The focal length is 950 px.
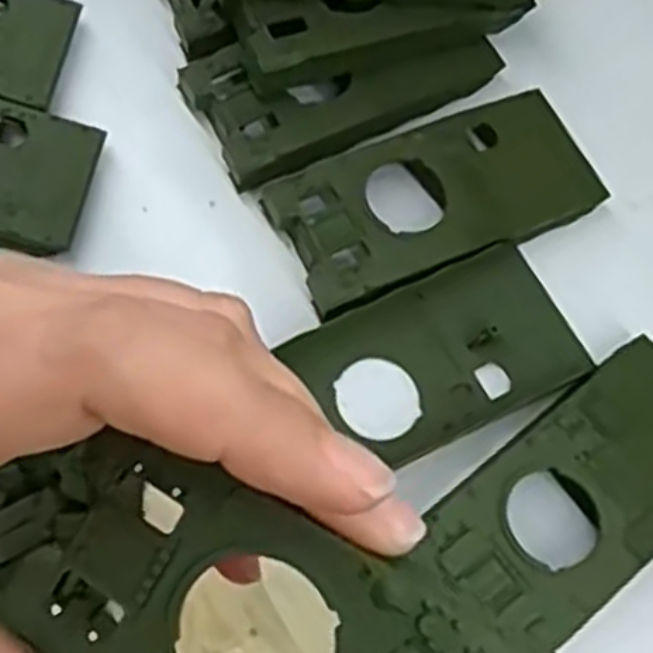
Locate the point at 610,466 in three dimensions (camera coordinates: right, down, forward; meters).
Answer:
(0.078, 0.038, 0.292)

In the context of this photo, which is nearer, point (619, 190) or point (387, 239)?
point (387, 239)

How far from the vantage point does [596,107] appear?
0.35m

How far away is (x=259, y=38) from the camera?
29.4cm

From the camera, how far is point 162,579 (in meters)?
0.16

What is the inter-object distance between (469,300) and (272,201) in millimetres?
70

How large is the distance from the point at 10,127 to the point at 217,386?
206mm

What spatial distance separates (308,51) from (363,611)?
19.0 centimetres

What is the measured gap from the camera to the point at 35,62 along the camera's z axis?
309 millimetres

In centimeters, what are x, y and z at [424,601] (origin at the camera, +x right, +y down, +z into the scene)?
(1.5, 4.4, 16.3)

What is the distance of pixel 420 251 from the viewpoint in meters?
0.30

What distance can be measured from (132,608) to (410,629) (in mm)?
46

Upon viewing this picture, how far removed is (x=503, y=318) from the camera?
316mm

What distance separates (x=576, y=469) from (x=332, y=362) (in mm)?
75

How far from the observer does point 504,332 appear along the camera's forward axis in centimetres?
31.5

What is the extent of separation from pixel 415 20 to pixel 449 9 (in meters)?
0.01

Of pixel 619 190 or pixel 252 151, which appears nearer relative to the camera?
pixel 252 151

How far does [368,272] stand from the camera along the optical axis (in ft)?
0.98

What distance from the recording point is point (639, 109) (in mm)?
352

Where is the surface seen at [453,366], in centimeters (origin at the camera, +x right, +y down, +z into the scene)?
(3.8, 1.2, 31.1)
